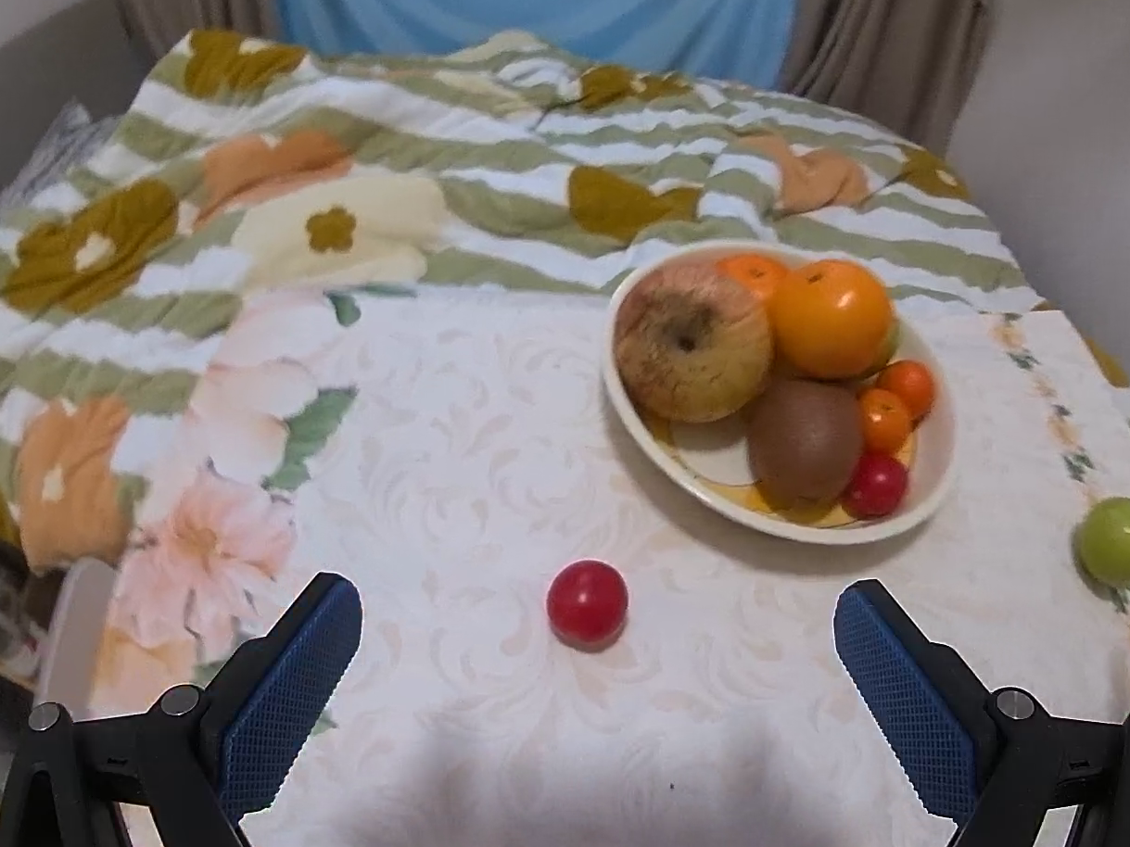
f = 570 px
1. Suppose the small red tomato seen at <586, 597> and the round tomato seen at <910, 380> trade spots. Would the small red tomato seen at <586, 597> then be the one farther right in the image?
yes
2. In a mirror-image copy of this photo, is the round tomato seen at <910, 380> to the left or right of the small red tomato seen at <586, 597>?
left
3. With a gradient filter shading the lower part of the frame, which of the small red tomato seen at <586, 597> or the round tomato seen at <910, 380> receives heavier shading?
the small red tomato
